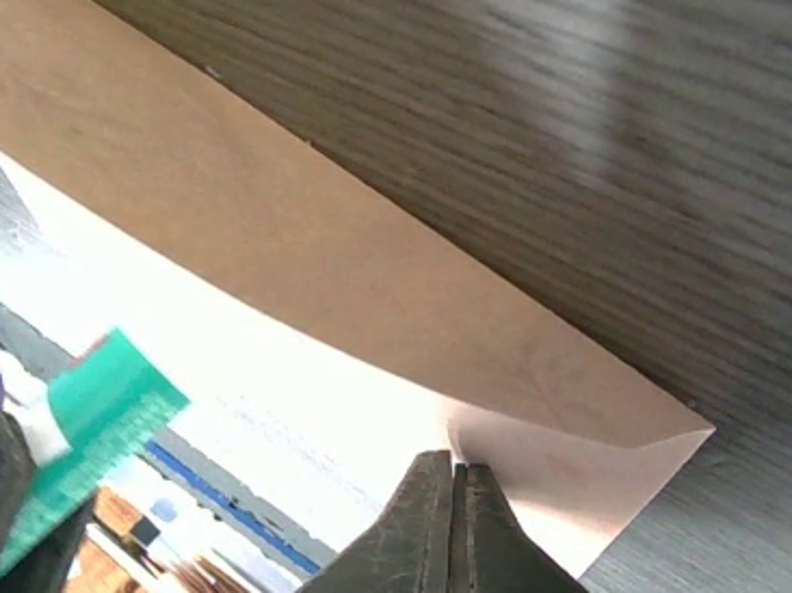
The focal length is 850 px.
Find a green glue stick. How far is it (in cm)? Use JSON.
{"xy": [98, 414], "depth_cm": 14.6}
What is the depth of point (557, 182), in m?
0.079
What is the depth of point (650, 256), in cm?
7.8
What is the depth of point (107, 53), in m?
0.102
